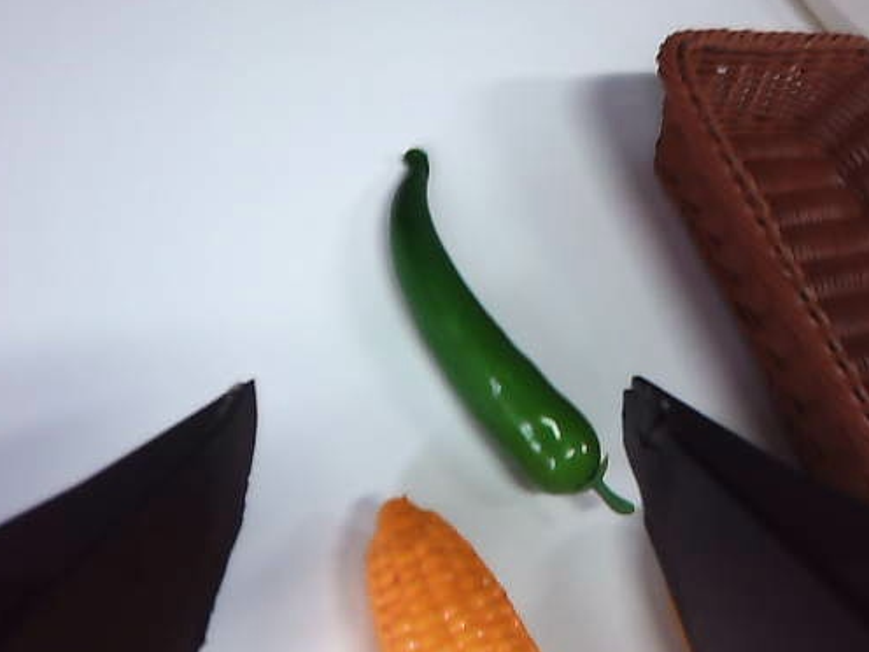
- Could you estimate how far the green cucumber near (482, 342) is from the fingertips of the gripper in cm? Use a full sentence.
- The gap from the gripper tips to the green cucumber near (482, 342) is around 16.2 cm.
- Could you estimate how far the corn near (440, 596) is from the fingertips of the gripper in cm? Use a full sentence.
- The gap from the gripper tips to the corn near (440, 596) is around 12.0 cm.
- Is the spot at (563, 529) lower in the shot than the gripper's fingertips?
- Yes.
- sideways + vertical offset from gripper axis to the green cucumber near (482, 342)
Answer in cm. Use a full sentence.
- To line the gripper up with the green cucumber near (482, 342) in its own frame, it should move 1.5 cm to the right and 6.4 cm down.
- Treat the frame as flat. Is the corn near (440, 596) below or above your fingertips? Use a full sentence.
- In the frame, the corn near (440, 596) is below the fingertips.
